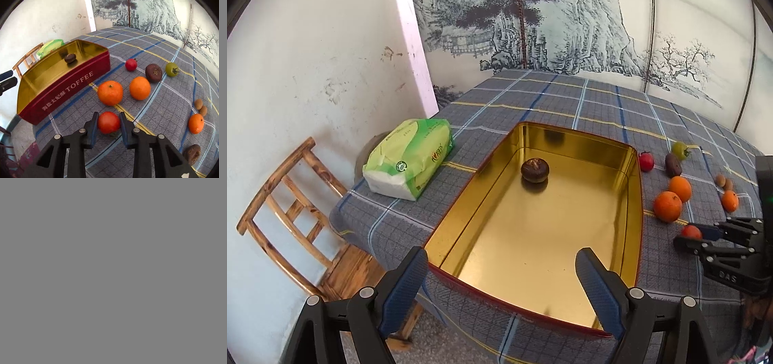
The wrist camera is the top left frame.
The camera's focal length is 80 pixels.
**Question:** If I'm looking through this camera, how far away is the small red tomato seen at (131, 64)? No need to be exact.
**Answer:** 172 mm

**Question:** Which is closer: the green tomato seen at (171, 69), the spot at pixel (78, 43)?
**Answer:** the green tomato seen at (171, 69)

**Question:** Distance from camera: which is greater, the brown fruit seen at (153, 73) or the spot at pixel (110, 71)?
**Answer:** the spot at pixel (110, 71)

